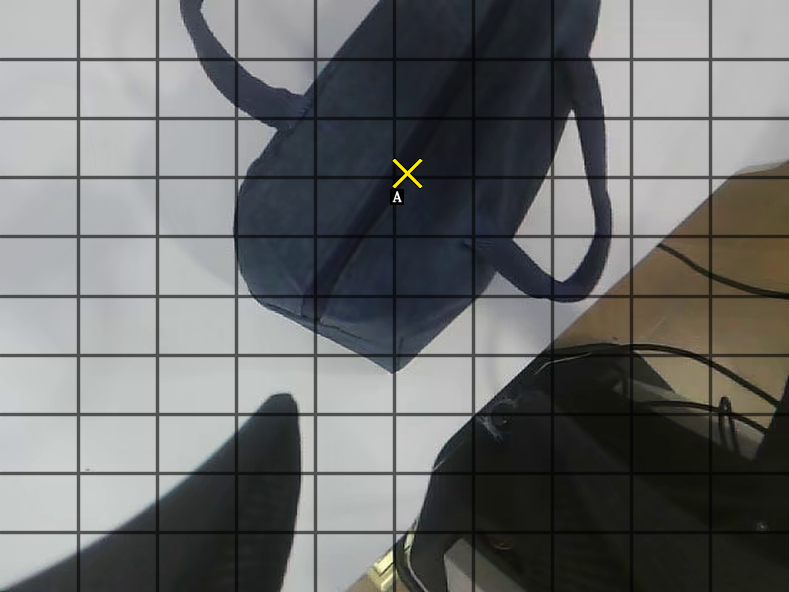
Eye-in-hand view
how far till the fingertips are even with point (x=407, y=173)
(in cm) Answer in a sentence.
Looking down the gripper's axis, the fingertips are behind point (x=407, y=173) by 18.5 centimeters.

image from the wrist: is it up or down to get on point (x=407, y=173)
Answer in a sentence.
In my own camera frame, to point at point (x=407, y=173) I have to go up.

